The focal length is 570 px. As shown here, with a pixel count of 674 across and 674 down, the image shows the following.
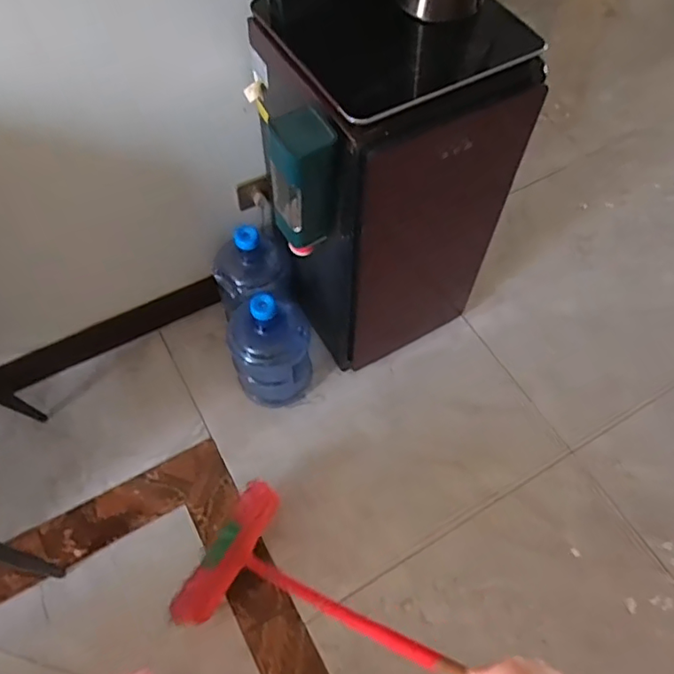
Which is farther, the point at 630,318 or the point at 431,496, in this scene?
the point at 630,318

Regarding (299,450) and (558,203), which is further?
(558,203)

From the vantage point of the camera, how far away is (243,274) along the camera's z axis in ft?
4.572

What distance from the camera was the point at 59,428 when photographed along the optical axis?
1480mm

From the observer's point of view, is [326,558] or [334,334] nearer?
[326,558]

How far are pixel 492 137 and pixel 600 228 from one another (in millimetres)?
961

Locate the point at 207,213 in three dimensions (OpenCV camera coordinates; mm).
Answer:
(-337, -321, 1465)

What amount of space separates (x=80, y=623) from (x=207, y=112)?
119.6 cm

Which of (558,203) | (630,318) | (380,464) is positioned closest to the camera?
(380,464)

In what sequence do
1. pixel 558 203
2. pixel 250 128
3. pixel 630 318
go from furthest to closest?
pixel 558 203 > pixel 630 318 > pixel 250 128

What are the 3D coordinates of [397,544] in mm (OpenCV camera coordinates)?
(145, 497, 1351)

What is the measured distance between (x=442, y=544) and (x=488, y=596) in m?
0.147

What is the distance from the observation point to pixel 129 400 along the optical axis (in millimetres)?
1530

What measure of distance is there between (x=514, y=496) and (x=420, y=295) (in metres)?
0.561

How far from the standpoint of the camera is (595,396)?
1532 millimetres

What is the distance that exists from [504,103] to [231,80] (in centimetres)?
58.6

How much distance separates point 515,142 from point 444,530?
0.892 metres

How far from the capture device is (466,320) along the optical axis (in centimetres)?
165.8

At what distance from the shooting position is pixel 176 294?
155.8 cm

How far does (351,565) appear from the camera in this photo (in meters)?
1.329

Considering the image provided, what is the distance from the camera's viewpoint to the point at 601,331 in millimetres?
1589

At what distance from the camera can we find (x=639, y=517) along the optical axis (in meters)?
1.392

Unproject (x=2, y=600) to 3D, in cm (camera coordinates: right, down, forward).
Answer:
(-76.8, 60.6, 129.8)
